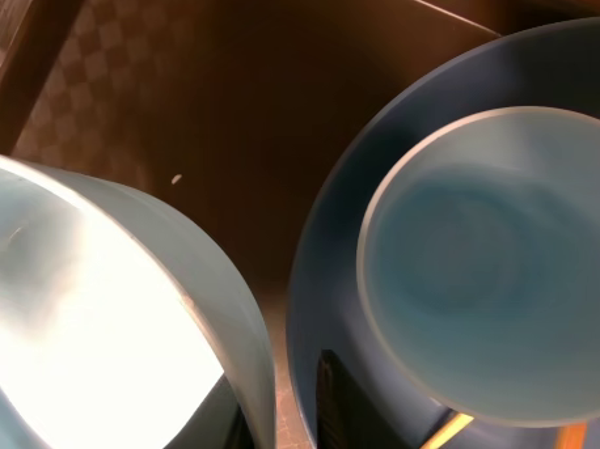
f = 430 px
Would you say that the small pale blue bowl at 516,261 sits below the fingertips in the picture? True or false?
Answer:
False.
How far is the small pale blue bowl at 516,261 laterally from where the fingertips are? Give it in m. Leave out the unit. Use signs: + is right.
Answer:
0.098
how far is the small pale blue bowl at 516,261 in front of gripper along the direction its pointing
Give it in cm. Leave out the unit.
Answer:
8.1
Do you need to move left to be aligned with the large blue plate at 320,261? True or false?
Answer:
False.
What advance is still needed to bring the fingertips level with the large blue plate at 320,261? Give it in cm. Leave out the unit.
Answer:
6.8
